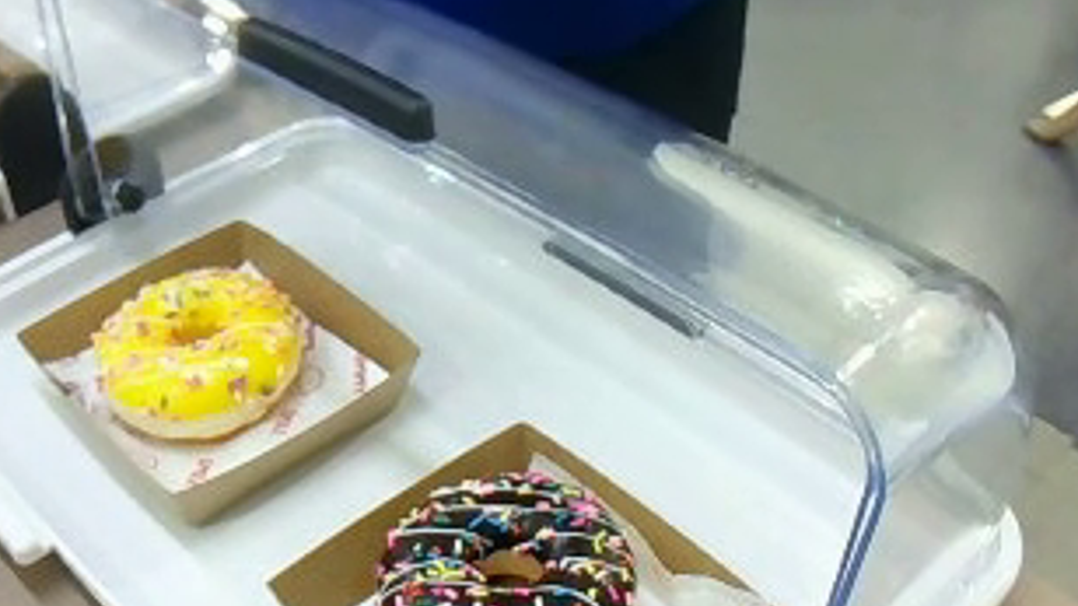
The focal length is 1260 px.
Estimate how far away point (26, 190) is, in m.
0.69
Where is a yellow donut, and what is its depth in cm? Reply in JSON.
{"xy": [197, 359], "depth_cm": 53.9}
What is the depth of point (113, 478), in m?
0.54
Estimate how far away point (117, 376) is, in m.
0.54
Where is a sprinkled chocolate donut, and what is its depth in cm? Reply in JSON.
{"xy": [509, 572], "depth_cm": 44.5}
